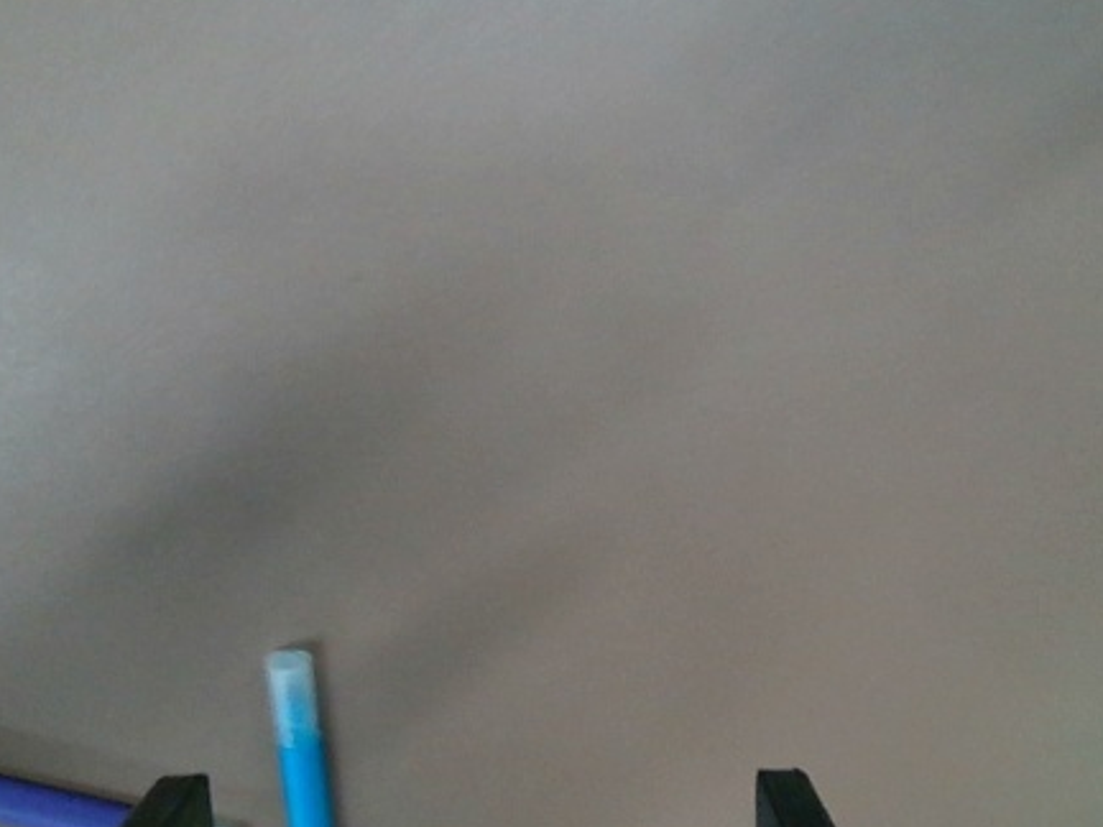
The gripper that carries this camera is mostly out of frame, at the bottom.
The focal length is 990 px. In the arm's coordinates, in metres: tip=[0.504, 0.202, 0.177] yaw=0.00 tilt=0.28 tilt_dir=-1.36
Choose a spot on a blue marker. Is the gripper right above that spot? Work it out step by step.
Blue marker: at (292, 680)
Spot straight below the gripper: (478, 406)
Gap right in the image ≈ -0.072 m
Gap up in the image ≈ -0.102 m
Image right, in the arm's axes = (cos(yaw), sin(yaw)) = (cos(0.00), sin(0.00)) = (1.000, 0.000)
Image up, in the arm's axes = (-sin(yaw), cos(yaw)) = (0.000, 1.000)
Move = gap right * image right + gap up * image up = -0.072 * (1.000, 0.000) + (-0.102) * (0.000, 1.000) = (-0.072, -0.102) m
New position = tip + move = (0.504, 0.202) + (-0.072, -0.102) = (0.432, 0.100) m
Distance to move = sqrt((-0.072)^2 + (-0.102)^2) = 0.125 m
Lined up (within 0.02 m)? 0.125 >= 0.02, so no
